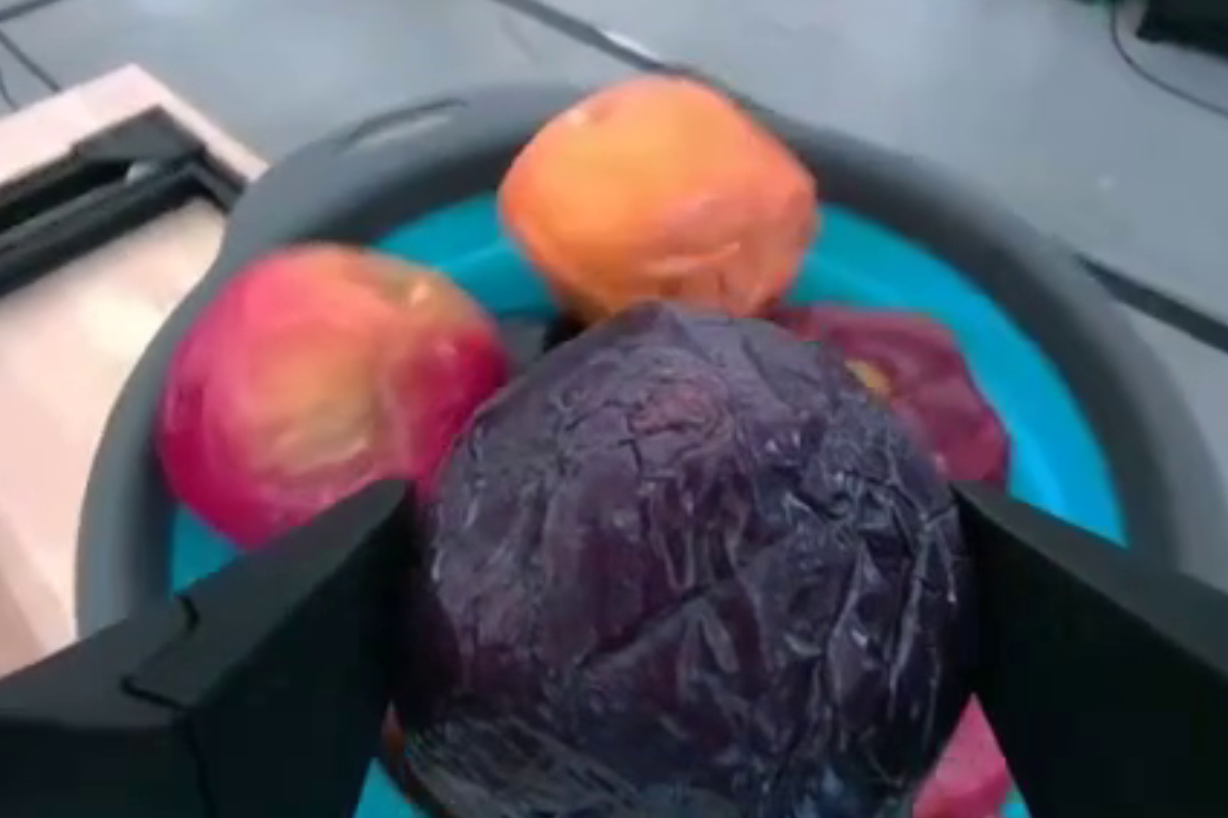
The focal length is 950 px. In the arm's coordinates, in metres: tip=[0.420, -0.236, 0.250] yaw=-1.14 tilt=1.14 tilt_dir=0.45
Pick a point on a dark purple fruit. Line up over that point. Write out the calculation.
Dark purple fruit: pixel (504, 588)
Spot straight below the gripper: (682, 521)
Gap right in the image ≈ -0.018 m
Gap up in the image ≈ -0.019 m
Image right, in the arm's axes = (cos(yaw), sin(yaw)) = (cos(-1.14), sin(-1.14)) = (0.418, -0.909)
Image up, in the arm's axes = (-sin(yaw), cos(yaw)) = (0.909, 0.418)
Move = gap right * image right + gap up * image up = -0.018 * (0.418, -0.909) + (-0.019) * (0.909, 0.418) = (-0.025, 0.008) m
New position = tip + move = (0.420, -0.236) + (-0.025, 0.008) = (0.395, -0.228) m
Distance to move = sqrt((-0.025)^2 + 0.008^2) = 0.026 m
Already lined up (within 0.02 m)? 0.026 >= 0.02, so no
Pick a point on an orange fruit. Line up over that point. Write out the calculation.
Orange fruit: pixel (657, 197)
Spot straight below the gripper: (682, 521)
Gap right in the image ≈ 0.001 m
Gap up in the image ≈ 0.077 m
Image right, in the arm's axes = (cos(yaw), sin(yaw)) = (cos(-1.14), sin(-1.14)) = (0.418, -0.909)
Image up, in the arm's axes = (-sin(yaw), cos(yaw)) = (0.909, 0.418)
Move = gap right * image right + gap up * image up = 0.001 * (0.418, -0.909) + 0.077 * (0.909, 0.418) = (0.070, 0.031) m
New position = tip + move = (0.420, -0.236) + (0.070, 0.031) = (0.490, -0.205) m
Distance to move = sqrt(0.070^2 + 0.031^2) = 0.077 m
Already lined up (within 0.02 m)? 0.077 >= 0.02, so no
